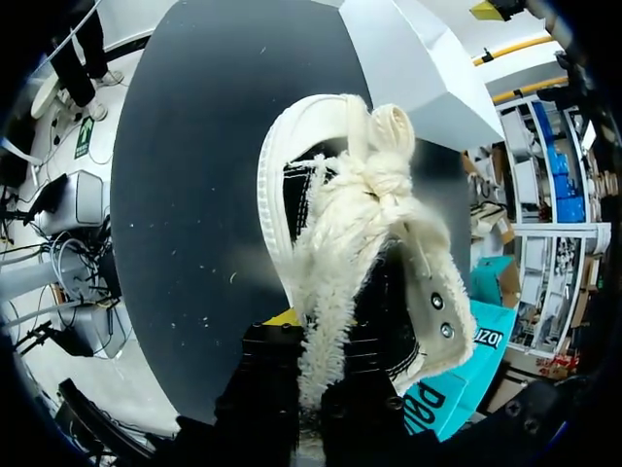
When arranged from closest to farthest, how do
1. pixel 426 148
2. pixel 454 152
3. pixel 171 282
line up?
1. pixel 171 282
2. pixel 426 148
3. pixel 454 152

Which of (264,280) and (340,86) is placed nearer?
(264,280)

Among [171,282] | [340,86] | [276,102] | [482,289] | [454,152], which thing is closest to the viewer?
[171,282]

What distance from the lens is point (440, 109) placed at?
202mm

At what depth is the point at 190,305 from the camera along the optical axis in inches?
7.55

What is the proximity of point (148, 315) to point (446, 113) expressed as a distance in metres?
0.470

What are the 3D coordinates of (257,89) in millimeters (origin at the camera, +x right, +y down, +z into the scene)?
(-73, -185, 217)

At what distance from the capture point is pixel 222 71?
0.648 feet

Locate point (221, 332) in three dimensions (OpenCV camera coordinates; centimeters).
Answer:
(-10.8, 11.9, 20.4)

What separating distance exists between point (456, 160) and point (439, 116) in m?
0.224

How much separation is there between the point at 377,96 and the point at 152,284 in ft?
1.353

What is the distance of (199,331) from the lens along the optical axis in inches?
7.64

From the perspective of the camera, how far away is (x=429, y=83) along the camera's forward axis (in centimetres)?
17.8

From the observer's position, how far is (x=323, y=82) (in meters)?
0.252

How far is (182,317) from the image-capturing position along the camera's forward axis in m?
0.187

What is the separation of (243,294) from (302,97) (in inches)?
10.40

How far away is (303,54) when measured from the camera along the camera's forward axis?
240mm

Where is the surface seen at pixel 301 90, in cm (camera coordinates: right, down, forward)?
(-1.5, -19.6, 24.1)

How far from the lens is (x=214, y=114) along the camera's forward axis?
0.199 m

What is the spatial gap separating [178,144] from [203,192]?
70mm

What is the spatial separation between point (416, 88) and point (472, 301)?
50.5cm

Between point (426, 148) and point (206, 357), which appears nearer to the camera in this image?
point (206, 357)

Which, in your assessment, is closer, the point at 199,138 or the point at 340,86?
the point at 199,138
